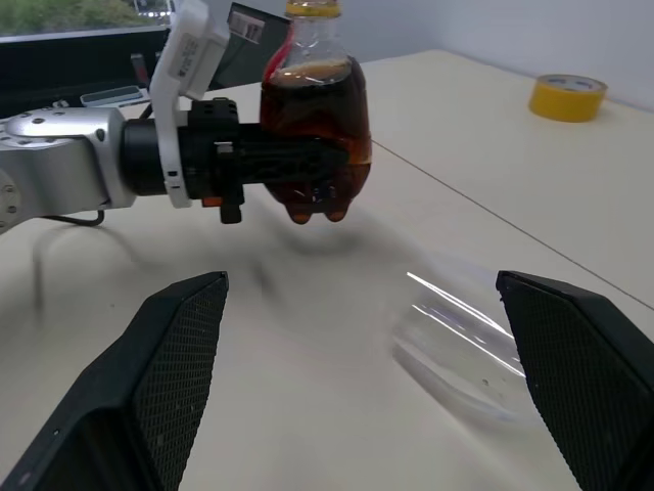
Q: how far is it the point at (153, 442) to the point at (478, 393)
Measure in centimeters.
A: 20.8
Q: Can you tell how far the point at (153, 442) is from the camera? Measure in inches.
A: 2.4
